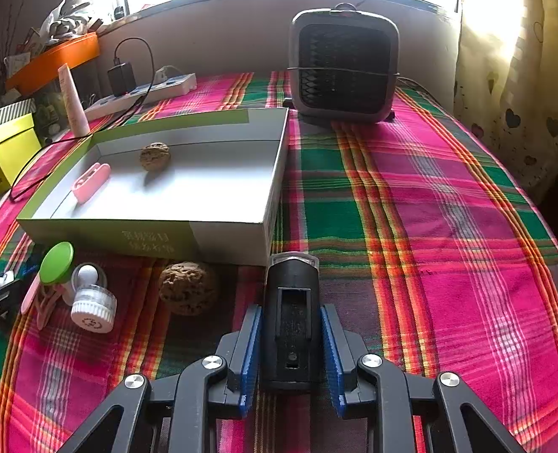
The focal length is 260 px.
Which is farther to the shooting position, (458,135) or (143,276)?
(458,135)

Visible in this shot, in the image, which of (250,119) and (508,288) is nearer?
(508,288)

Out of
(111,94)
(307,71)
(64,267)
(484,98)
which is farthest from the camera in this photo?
(111,94)

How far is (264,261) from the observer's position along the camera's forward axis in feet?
0.454

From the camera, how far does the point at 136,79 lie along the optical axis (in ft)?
1.741

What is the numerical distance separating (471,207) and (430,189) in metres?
0.040

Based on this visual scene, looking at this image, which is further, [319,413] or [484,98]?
[484,98]

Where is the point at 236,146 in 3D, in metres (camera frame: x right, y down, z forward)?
(-0.041, -0.076, 0.238)

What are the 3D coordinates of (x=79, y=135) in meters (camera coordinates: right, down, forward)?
(-0.354, -0.169, 0.342)

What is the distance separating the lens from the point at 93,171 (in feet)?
0.720

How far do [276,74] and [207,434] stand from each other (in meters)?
0.549

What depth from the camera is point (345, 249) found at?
0.153m

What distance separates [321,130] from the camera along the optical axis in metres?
0.262

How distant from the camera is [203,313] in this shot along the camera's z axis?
129mm

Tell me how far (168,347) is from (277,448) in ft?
0.242

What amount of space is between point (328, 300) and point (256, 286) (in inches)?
1.55

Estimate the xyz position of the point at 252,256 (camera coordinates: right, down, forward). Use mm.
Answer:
(-14, 16, 136)

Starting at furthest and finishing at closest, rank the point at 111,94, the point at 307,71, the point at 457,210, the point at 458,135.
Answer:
the point at 111,94 > the point at 458,135 > the point at 307,71 > the point at 457,210

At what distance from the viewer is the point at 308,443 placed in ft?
0.268

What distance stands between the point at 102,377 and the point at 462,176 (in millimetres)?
327

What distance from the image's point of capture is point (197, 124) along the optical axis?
23.6 centimetres

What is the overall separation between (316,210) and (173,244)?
0.315ft

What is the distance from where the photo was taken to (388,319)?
0.120 m
